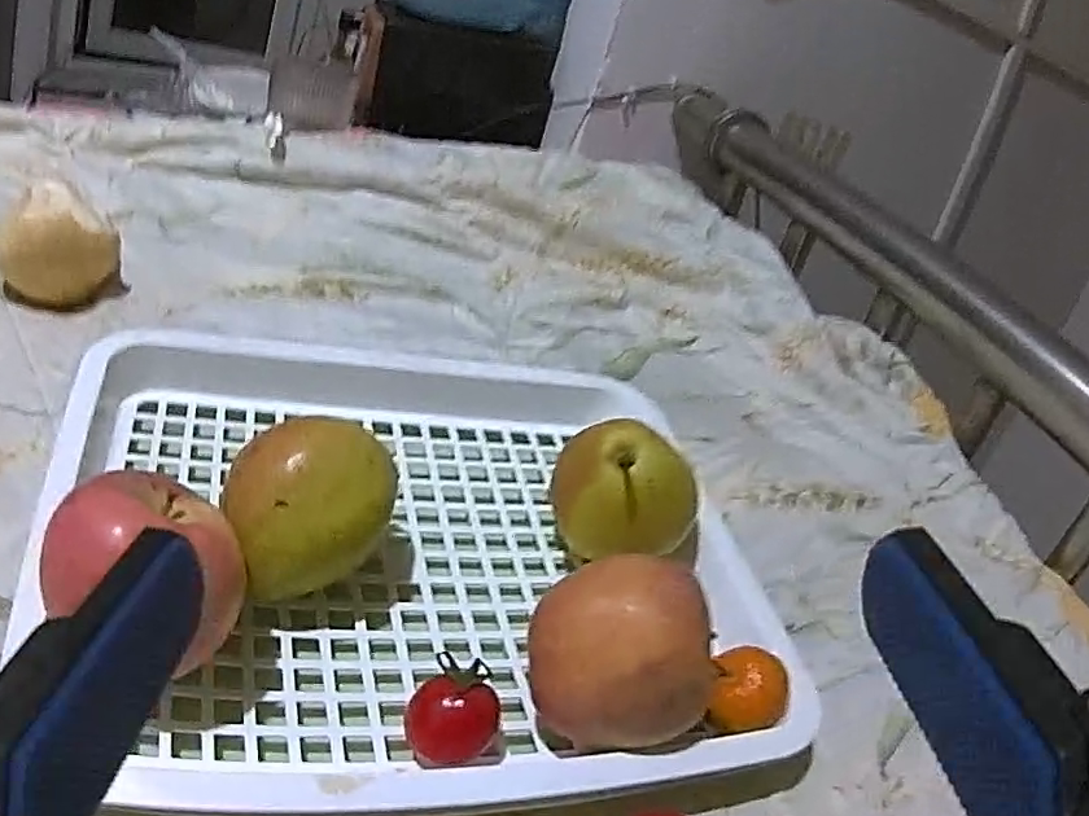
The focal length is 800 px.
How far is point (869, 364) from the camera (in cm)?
61.1
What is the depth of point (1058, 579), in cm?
43.3
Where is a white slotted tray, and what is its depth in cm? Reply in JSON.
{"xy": [335, 365], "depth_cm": 41.3}
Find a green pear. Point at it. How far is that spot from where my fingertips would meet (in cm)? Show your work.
Where the fingertips would meet: at (527, 511), depth ≈ 13.1 cm
Green pear: at (622, 488), depth ≈ 33.6 cm
Forward = object depth - fingertip depth = 33.6 - 13.1 = 20.5 cm
Right of the fingertips ≈ 4.1 cm
Down from the fingertips ≈ 4.5 cm
Distance = sqrt(forward^2 + right^2 + down^2) = sqrt(20.5^2 + 4.1^2 + 4.5^2) = 21.4 cm
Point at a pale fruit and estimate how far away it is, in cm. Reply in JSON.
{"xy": [57, 246], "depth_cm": 41.4}
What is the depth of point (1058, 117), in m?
1.14
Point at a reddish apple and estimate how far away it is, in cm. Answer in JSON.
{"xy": [619, 649], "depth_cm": 25.1}
